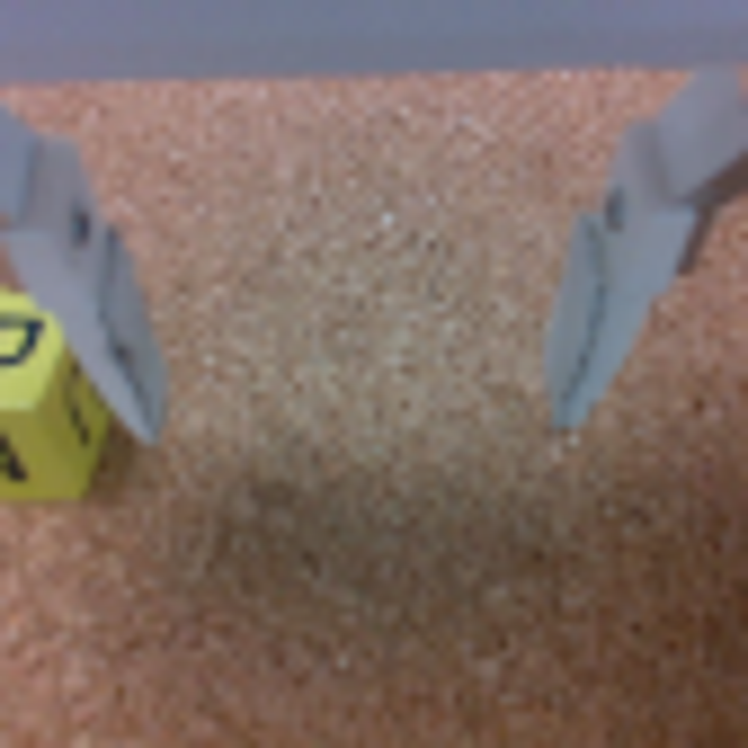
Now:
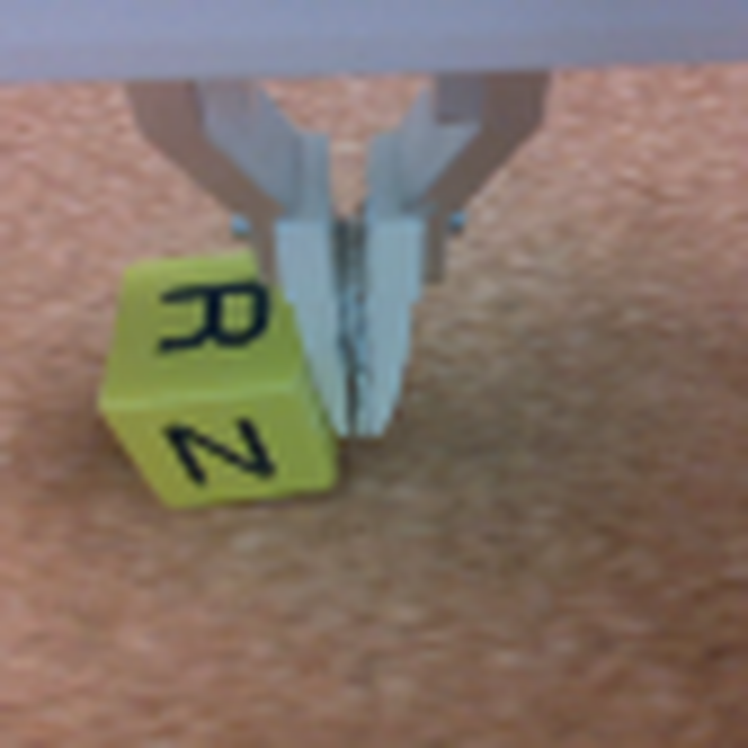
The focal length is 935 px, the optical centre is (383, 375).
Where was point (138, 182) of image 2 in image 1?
out of view
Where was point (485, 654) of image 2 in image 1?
out of view
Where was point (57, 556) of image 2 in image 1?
out of view
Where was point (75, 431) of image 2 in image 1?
out of view
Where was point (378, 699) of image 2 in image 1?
out of view
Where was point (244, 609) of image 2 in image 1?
out of view
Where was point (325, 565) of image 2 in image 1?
out of view
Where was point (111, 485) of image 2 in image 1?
out of view
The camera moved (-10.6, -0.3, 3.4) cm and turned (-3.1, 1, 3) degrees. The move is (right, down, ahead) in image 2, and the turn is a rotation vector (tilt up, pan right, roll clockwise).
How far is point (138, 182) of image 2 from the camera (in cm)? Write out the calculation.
Same point in image 1: out of view, so can't triangulate
Depth by eye ≈ 24.2 cm
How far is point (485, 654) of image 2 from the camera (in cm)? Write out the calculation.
Same point in image 1: out of view, so can't triangulate
Depth by eye ≈ 16.6 cm
